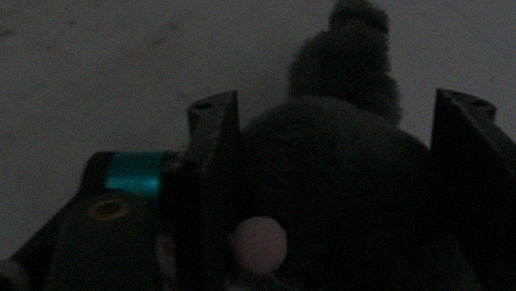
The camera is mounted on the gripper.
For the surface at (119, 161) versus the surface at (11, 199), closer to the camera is the surface at (119, 161).
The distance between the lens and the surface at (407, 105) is 15.6 cm.
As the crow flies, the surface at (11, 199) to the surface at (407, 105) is 12.2 cm.
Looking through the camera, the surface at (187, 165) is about 8.2 cm away.
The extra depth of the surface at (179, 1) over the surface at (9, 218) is 3.4 cm.
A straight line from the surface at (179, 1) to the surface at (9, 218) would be 8.4 cm long.
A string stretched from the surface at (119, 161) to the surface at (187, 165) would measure 1.5 cm.
